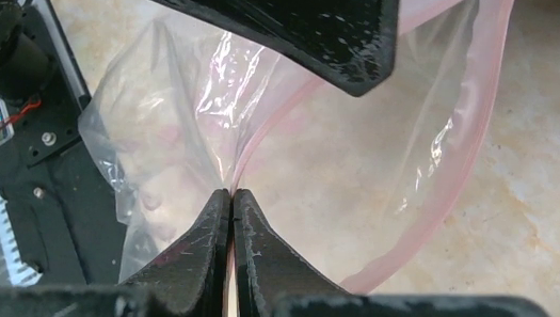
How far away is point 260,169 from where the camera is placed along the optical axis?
39.9cm

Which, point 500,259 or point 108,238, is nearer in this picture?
point 500,259

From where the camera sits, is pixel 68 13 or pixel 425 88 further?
pixel 68 13

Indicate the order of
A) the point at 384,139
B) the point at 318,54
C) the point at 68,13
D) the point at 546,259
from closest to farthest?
the point at 318,54 → the point at 546,259 → the point at 384,139 → the point at 68,13

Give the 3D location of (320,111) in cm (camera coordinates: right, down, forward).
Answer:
(3.5, -4.2, 40.8)

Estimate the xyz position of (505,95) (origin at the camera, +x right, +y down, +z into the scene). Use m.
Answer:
(0.181, -0.051, 0.383)

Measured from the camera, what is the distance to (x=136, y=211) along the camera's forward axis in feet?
1.280

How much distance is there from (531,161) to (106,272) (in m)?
0.352

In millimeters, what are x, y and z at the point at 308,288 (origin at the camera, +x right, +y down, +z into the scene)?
(4, 21, 75)

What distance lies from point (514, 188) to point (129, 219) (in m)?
0.309

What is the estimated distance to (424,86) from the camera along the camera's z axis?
0.397 m

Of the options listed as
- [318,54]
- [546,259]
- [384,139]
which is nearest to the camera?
[318,54]

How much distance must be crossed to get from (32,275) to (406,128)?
34.7 cm

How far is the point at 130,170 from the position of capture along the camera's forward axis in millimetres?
400

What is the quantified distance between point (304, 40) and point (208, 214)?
1.95 inches

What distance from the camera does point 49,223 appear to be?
0.409 metres

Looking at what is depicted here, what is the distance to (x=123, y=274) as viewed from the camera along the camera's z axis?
382 millimetres

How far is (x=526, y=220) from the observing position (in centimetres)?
34.9

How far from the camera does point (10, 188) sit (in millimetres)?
429

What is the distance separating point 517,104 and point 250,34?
33.8 centimetres

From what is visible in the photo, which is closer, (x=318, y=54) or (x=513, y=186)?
(x=318, y=54)

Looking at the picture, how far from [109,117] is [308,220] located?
0.691ft

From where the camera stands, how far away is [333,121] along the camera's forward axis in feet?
1.319
